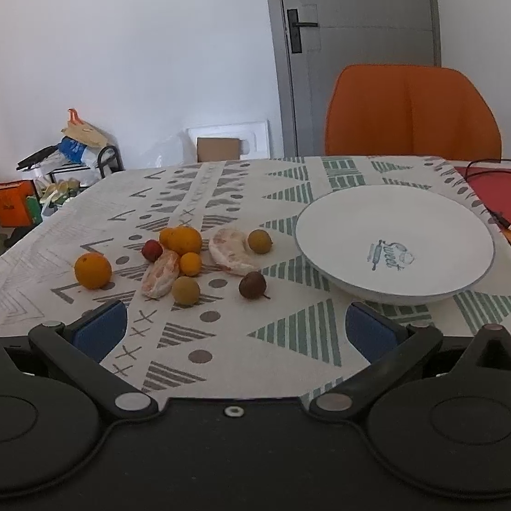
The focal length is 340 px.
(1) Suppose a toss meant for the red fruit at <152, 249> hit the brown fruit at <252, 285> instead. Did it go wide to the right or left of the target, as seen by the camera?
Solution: Right
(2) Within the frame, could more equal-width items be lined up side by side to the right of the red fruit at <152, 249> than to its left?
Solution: Yes
